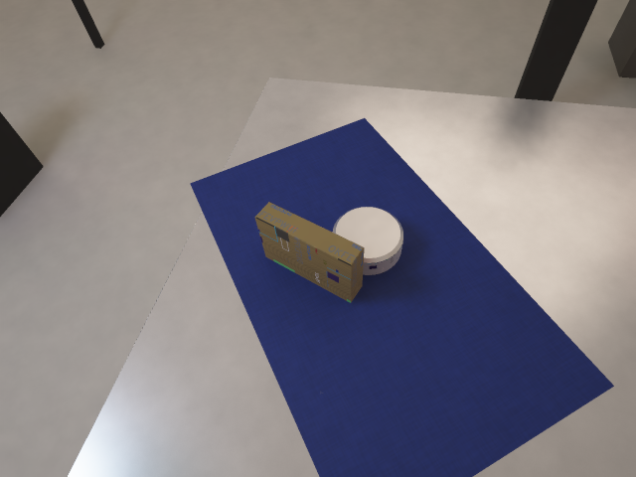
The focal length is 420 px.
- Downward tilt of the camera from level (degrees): 53
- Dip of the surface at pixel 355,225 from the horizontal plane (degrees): 0
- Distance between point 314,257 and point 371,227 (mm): 91
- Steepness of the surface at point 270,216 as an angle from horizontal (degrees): 0
